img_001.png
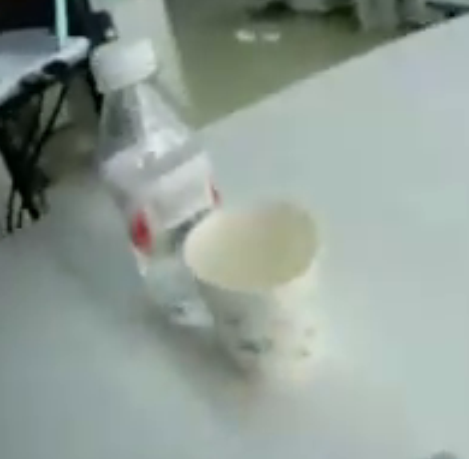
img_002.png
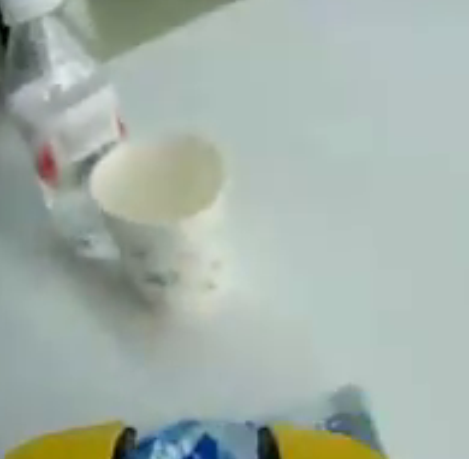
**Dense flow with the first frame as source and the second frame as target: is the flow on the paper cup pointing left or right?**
left

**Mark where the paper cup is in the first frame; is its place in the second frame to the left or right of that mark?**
left

